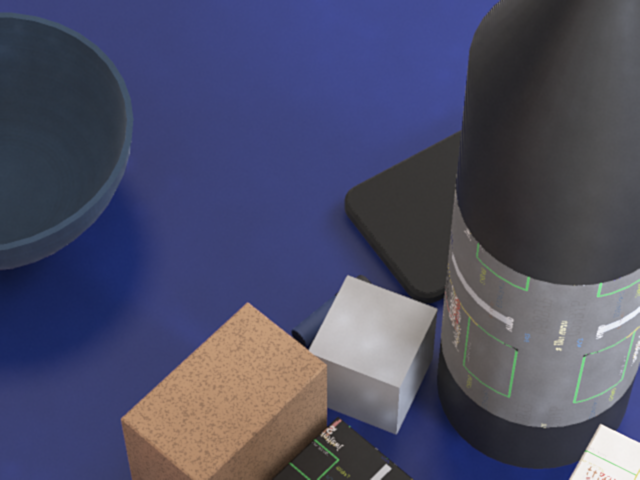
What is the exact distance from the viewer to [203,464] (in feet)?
2.600

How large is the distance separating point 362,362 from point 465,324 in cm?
6.4

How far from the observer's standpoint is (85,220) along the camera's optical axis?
882mm

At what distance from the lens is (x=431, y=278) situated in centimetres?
91.3

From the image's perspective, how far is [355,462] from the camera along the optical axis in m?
0.838

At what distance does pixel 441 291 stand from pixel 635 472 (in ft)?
0.881

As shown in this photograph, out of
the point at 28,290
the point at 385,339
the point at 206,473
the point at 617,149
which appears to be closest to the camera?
the point at 617,149

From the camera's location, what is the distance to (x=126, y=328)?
90.8 centimetres

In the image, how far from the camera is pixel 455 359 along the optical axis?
2.737 ft

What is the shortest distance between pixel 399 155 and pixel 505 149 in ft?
0.905

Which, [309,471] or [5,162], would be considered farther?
[5,162]

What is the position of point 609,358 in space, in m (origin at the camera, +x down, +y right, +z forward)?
(0.048, 0.118, 0.795)

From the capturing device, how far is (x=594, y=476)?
25.62 inches

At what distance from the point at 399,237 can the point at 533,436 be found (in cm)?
13.2

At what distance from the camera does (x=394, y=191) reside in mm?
940

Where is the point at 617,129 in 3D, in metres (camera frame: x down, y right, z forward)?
(-0.038, 0.102, 0.666)

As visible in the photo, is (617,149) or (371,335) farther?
(371,335)
